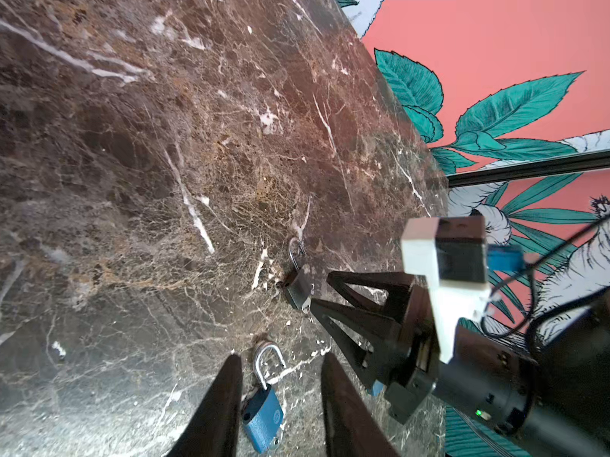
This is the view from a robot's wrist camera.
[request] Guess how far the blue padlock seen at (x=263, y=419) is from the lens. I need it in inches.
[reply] around 9.0 inches
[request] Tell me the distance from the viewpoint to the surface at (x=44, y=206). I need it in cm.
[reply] around 13.0 centimetres
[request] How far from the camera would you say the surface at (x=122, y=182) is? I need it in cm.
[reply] around 16.0 centimetres
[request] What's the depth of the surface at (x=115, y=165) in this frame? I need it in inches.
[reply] around 6.2 inches
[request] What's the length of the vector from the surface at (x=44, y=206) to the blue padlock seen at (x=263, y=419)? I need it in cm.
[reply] around 22.5 centimetres
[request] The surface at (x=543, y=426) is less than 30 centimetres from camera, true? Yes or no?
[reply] yes
